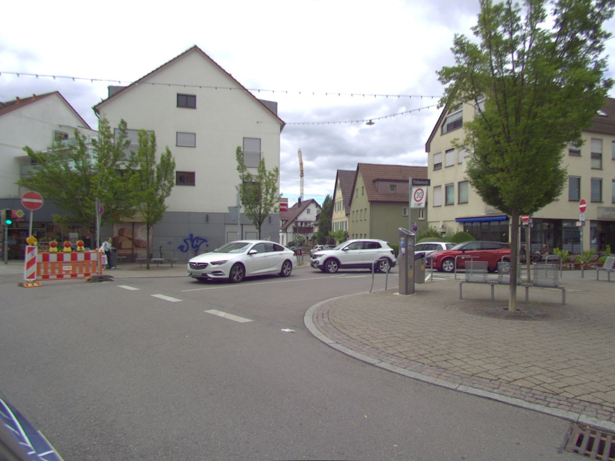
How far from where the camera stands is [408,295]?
9967 millimetres

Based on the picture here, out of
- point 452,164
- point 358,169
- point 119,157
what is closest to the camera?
point 119,157

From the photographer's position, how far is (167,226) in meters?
27.8

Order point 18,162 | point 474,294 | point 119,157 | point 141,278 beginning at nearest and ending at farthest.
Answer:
point 474,294
point 141,278
point 119,157
point 18,162

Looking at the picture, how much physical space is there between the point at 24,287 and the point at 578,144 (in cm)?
1506

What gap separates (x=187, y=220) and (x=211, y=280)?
1671cm

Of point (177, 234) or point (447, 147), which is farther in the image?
point (447, 147)

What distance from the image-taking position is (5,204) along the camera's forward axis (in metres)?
28.7

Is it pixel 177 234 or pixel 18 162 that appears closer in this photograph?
pixel 177 234

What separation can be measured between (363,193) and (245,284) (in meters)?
33.9

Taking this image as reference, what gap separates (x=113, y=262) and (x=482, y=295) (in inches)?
674

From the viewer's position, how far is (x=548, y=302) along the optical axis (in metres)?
8.40

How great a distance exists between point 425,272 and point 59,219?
21982 mm

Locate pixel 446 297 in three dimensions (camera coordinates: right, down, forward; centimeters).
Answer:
(352, 166, 963)

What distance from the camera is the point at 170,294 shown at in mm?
10606

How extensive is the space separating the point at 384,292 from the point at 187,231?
20293 millimetres

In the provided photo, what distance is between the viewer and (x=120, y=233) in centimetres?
2727

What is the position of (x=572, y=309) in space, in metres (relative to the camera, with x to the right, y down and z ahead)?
(5.45, 1.58, 7.74)

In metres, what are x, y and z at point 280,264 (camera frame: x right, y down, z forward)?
(-1.05, 1.30, 14.91)

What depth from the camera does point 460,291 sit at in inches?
426

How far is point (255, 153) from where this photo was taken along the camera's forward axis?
29.3 metres

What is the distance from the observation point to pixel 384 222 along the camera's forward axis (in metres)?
42.6

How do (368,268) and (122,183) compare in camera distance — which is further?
(122,183)
